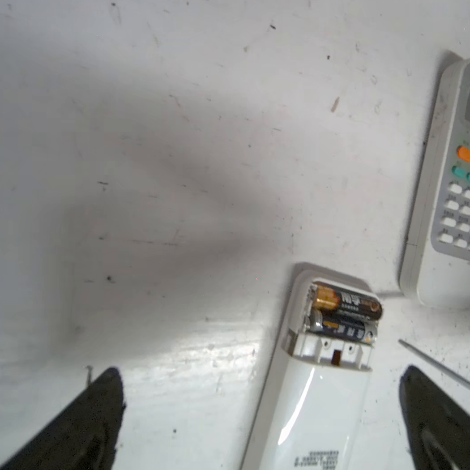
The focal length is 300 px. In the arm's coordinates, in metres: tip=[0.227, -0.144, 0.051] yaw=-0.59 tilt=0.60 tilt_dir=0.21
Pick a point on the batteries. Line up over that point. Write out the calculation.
Batteries: pixel (343, 320)
Spot straight below the gripper: (214, 326)
Offset right in the image ≈ 0.061 m
Offset up in the image ≈ -0.003 m
Image right, in the arm's axes = (cos(yaw), sin(yaw)) = (cos(-0.59), sin(-0.59)) = (0.831, -0.556)
Image up, in the arm's axes = (-sin(yaw), cos(yaw)) = (0.556, 0.831)
Move = offset right × image right + offset up × image up = 0.061 × (0.831, -0.556) + (-0.003) × (0.556, 0.831) = (0.049, -0.036) m
Target = tip + move = (0.227, -0.144) + (0.049, -0.036) = (0.276, -0.180) m
Length of the move = √(0.049² + (-0.036)²) = 0.061 m
Lined up before the move (within 0.02 m)? 0.061 ≥ 0.02, so no
